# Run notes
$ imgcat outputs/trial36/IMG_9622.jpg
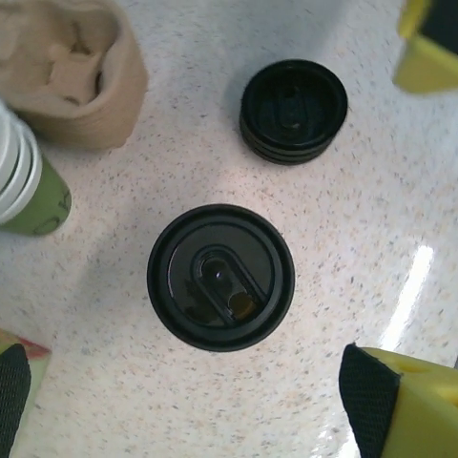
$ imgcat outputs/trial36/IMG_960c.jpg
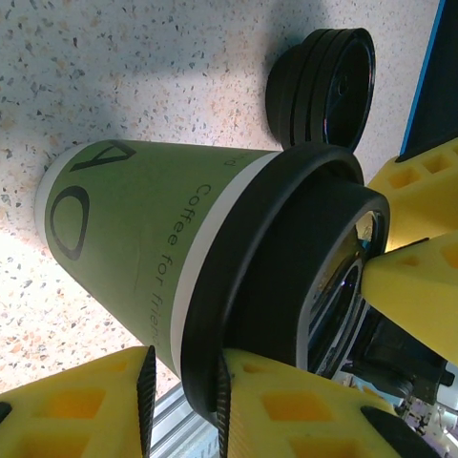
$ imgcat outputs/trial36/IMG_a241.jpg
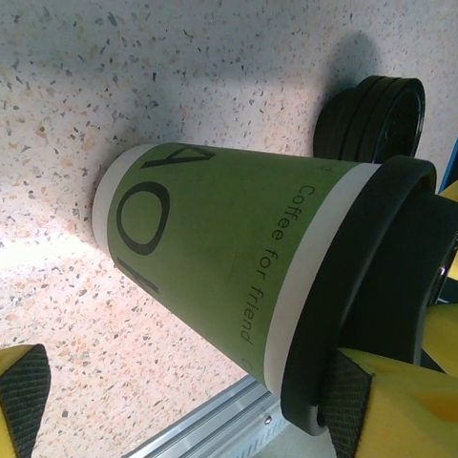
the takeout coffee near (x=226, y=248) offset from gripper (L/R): 0.5 inches to the right.
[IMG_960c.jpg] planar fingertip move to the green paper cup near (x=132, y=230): 0.6 inches to the left / 1.0 inches up.
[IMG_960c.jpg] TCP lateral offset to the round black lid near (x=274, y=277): 0.8 inches to the right.
